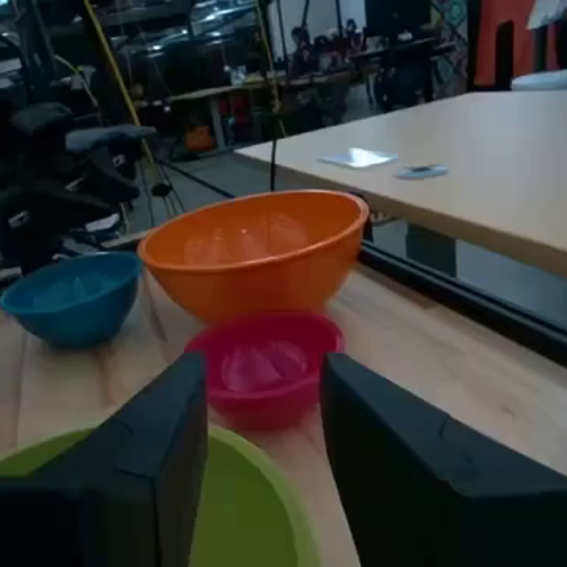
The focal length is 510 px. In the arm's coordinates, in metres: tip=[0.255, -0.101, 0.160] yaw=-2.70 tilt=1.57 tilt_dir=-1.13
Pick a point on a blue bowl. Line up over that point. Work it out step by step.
Blue bowl: pixel (77, 309)
Where the gripper would land: below the picture
Error right in the picture ≈ -0.166 m
Error up in the picture ≈ 0.356 m
Picture right, in the arm's axes = (cos(yaw), sin(yaw)) = (cos(-2.70), sin(-2.70)) = (-0.904, -0.427)
Picture up, in the arm's axes = (-sin(yaw), cos(yaw)) = (0.427, -0.904)
Move = error right · picture right + error up · picture up = -0.166 · (-0.904, -0.427) + 0.356 · (0.427, -0.904) = (0.302, -0.251) m
Target = tip + move = (0.255, -0.101) + (0.302, -0.251) = (0.557, -0.352) m
Length of the move = √(0.302² + (-0.251)²) = 0.393 m
Lined up before the move (within 0.02 m)? 0.393 ≥ 0.02, so no
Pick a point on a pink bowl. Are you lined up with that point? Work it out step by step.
Pink bowl: pixel (263, 352)
Where the gripper would land: below the picture
Error right in the picture ≈ 0.002 m
Error up in the picture ≈ 0.264 m
Picture right, in the arm's axes = (cos(yaw), sin(yaw)) = (cos(-2.70), sin(-2.70)) = (-0.904, -0.427)
Picture up, in the arm's axes = (-sin(yaw), cos(yaw)) = (0.427, -0.904)
Move = error right · picture right + error up · picture up = 0.002 · (-0.904, -0.427) + 0.264 · (0.427, -0.904) = (0.111, -0.240) m
Target = tip + move = (0.255, -0.101) + (0.111, -0.240) = (0.366, -0.341) m
Length of the move = √(0.111² + (-0.240)²) = 0.264 m
Lined up (within 0.02 m)? 0.264 ≥ 0.02, so no
